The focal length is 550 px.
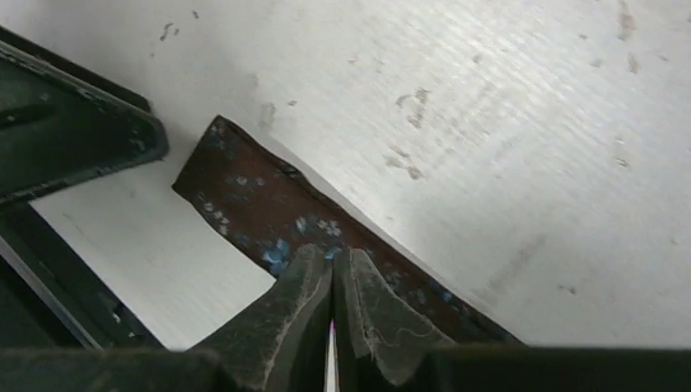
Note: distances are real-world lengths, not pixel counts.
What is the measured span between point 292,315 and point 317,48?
0.145m

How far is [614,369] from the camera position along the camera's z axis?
0.033 m

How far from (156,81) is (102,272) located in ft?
0.295

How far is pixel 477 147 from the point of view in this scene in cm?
19.8

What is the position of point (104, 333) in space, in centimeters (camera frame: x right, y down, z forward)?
(-11.5, 6.5, 26.1)

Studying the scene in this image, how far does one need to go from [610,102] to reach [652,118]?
0.014m

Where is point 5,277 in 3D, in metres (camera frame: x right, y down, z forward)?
(-0.171, 0.041, 0.274)

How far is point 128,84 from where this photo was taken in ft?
0.804

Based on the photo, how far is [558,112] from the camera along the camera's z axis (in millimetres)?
189

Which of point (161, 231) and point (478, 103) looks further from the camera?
point (161, 231)

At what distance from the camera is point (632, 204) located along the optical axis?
182 millimetres

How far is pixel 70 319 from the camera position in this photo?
26.7cm

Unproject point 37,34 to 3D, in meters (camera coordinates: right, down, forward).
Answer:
(-0.149, -0.078, 0.262)

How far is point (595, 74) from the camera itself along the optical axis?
185mm

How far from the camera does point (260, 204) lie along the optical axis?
223 millimetres

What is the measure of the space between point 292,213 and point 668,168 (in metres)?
0.134

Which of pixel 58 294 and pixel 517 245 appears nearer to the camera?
pixel 517 245

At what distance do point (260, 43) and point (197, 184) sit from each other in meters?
0.065

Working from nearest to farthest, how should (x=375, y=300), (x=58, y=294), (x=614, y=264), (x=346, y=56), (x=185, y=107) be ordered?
(x=375, y=300) < (x=614, y=264) < (x=346, y=56) < (x=185, y=107) < (x=58, y=294)

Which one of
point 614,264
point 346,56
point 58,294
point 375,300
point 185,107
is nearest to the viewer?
point 375,300

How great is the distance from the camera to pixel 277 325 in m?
0.089

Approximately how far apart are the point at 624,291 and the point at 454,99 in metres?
0.087
